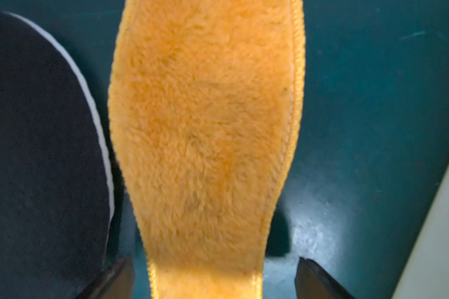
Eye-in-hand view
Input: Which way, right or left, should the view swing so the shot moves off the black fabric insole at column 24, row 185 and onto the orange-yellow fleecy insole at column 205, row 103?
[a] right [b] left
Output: [a] right
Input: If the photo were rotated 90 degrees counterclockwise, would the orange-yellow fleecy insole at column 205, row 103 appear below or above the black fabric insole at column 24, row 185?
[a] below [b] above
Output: [b] above
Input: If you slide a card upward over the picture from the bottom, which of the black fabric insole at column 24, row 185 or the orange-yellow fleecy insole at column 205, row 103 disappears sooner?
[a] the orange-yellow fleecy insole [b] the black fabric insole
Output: [b] the black fabric insole
